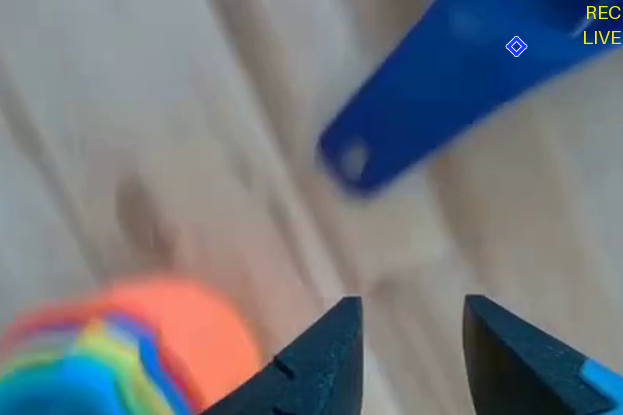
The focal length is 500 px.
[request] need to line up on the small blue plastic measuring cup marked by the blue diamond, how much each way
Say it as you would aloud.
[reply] right by three centimetres and up by six centimetres
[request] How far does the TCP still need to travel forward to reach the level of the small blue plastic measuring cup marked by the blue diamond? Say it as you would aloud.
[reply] six centimetres
